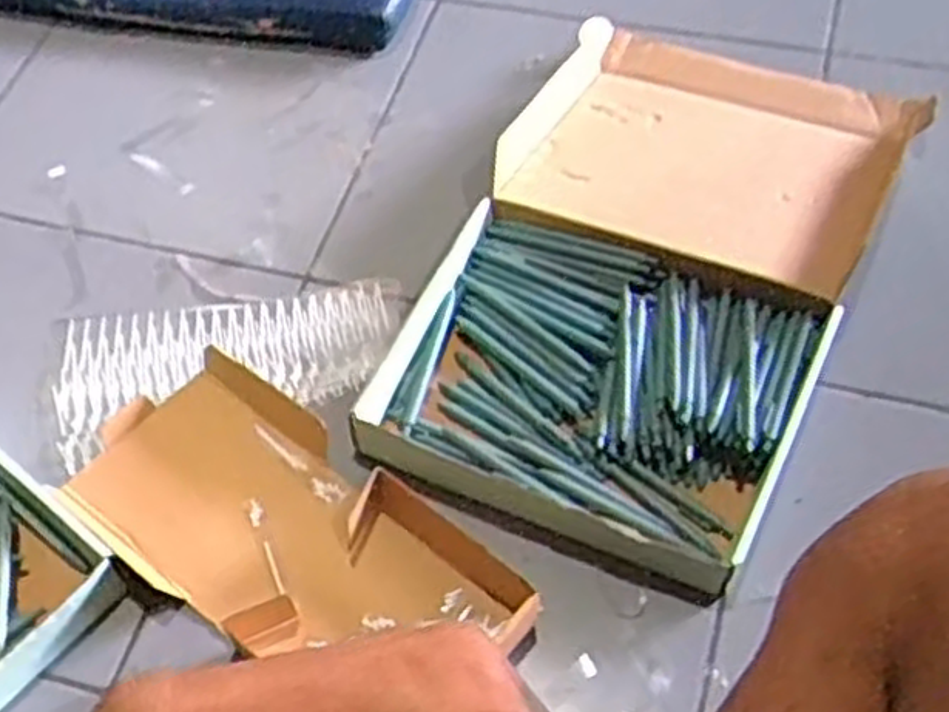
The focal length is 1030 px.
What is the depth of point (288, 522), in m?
0.756
